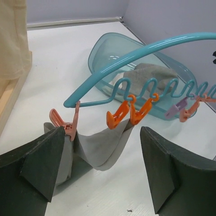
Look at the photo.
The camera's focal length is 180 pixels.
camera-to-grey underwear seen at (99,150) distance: 11 inches
